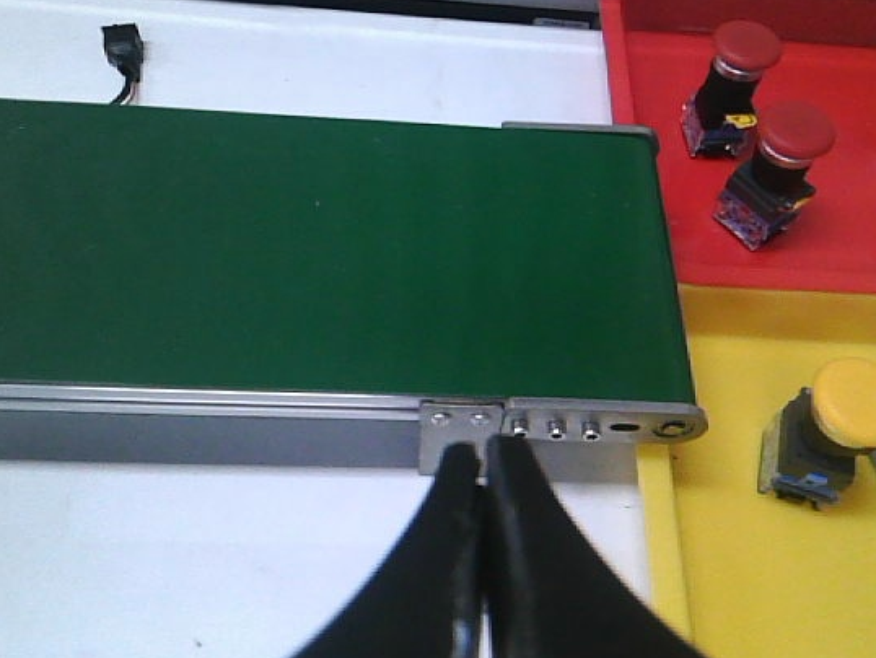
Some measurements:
* **width (the red-capped button at 746,46):** 3.5 centimeters
* **the red-capped button at 746,46 distance to camera:** 43.2 centimeters
